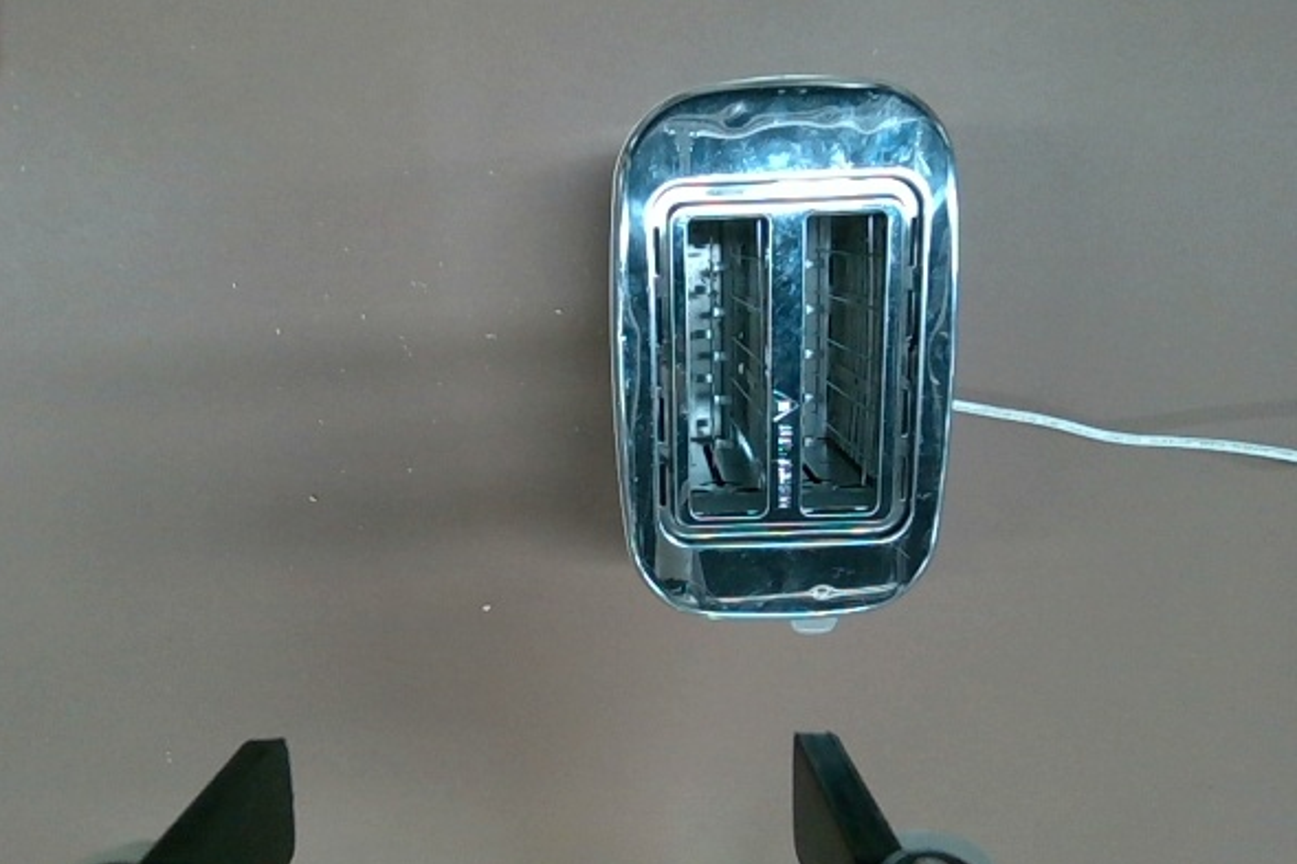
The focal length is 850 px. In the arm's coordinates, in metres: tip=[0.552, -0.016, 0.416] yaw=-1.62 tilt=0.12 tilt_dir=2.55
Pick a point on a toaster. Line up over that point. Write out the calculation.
Toaster: pixel (790, 381)
Where the gripper would land: (615, 392)
Gap right in the image ≈ 0.086 m
Gap up in the image ≈ 0.034 m
Image right, in the arm's axes = (cos(yaw), sin(yaw)) = (cos(-1.62), sin(-1.62)) = (-0.049, -0.999)
Image up, in the arm's axes = (-sin(yaw), cos(yaw)) = (0.999, -0.049)
Move = gap right × image right + gap up × image up = 0.086 × (-0.049, -0.999) + 0.034 × (0.999, -0.049) = (0.030, -0.088) m
New position = tip + move = (0.552, -0.016) + (0.030, -0.088) = (0.582, -0.104) m
Length of the move = √(0.030² + (-0.088)²) = 0.093 m
Lined up before moving (within 0.02 m)? 0.093 ≥ 0.02, so no
